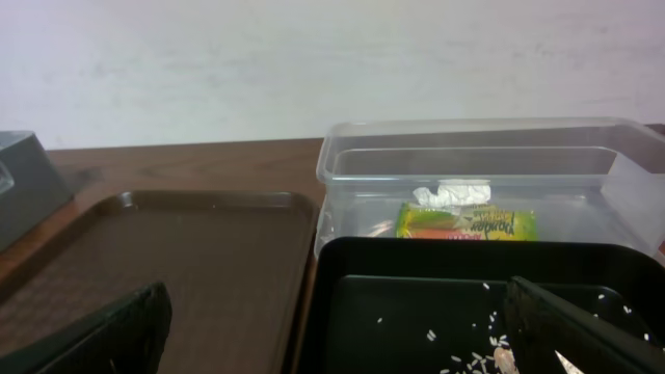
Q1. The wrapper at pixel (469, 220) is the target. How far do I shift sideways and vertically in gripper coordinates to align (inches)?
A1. Right: 5.2 in, then down: 3.7 in.

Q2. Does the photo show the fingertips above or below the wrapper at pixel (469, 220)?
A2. Below.

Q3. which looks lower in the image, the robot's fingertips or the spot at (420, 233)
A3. The robot's fingertips.

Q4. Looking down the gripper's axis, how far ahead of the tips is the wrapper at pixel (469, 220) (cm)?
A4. Roughly 20.8 cm.

